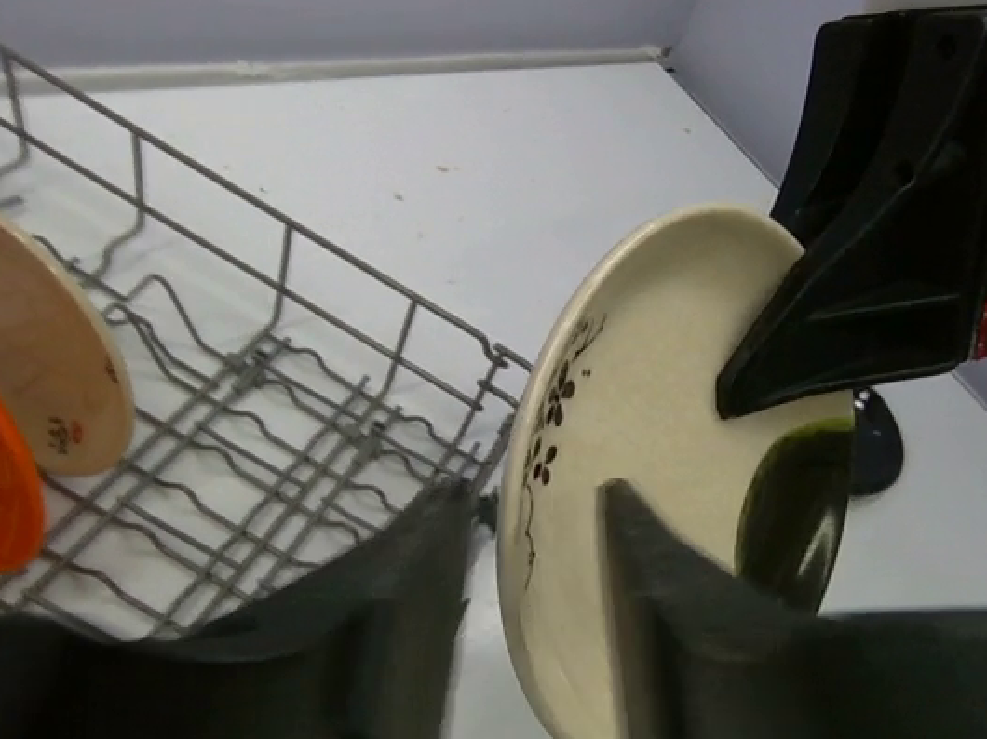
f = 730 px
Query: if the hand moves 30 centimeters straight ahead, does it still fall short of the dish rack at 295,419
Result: no
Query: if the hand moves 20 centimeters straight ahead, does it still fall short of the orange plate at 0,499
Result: no
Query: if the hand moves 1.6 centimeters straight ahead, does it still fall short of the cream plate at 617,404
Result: yes
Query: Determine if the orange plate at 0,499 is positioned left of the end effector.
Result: yes
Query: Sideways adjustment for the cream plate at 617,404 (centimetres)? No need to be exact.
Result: 2 centimeters to the right
